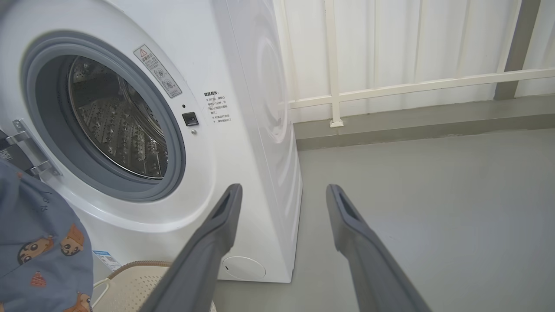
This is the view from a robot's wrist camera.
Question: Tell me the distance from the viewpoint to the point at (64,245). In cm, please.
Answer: 29.6

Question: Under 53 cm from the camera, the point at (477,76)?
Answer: nope

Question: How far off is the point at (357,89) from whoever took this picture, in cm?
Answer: 107.2

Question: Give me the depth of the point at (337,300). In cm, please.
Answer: 47.8

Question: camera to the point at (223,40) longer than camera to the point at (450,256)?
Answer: nope

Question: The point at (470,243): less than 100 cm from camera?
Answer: yep

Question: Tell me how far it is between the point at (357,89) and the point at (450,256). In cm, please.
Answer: 80.9

